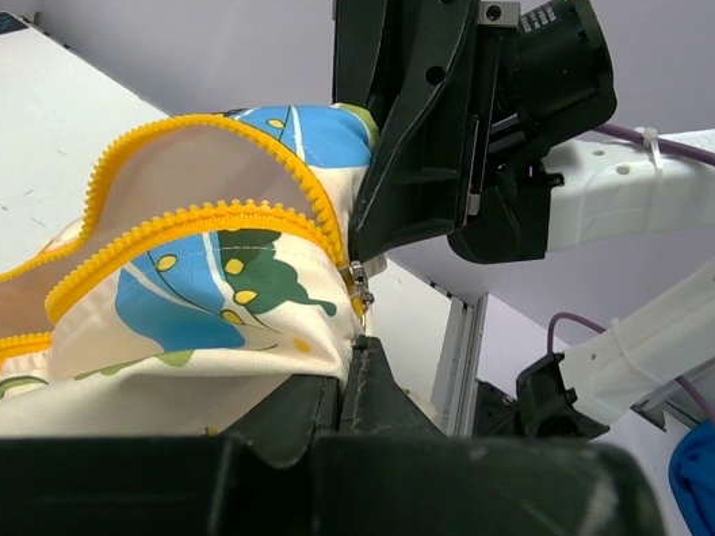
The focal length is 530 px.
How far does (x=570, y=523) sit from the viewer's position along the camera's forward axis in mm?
30

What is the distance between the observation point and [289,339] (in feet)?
0.384

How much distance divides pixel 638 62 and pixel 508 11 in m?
0.459

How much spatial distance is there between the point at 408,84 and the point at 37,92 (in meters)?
0.591

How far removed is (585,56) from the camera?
0.273m

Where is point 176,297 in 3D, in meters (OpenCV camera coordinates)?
(-0.042, 0.007, 0.125)

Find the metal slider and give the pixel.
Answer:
(354, 280)

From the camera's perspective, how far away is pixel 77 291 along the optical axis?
14.0 cm

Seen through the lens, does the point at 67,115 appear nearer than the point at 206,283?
No

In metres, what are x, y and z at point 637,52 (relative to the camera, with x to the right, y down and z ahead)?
(0.307, -0.237, 0.580)

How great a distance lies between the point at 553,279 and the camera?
0.778 meters

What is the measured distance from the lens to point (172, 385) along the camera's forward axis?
116 mm

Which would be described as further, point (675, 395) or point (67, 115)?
point (675, 395)

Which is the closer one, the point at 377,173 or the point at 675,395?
the point at 377,173

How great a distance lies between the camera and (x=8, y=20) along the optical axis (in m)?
0.685

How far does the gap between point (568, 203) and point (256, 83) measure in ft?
1.728

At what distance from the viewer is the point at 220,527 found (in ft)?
0.118

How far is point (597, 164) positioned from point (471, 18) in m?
0.165
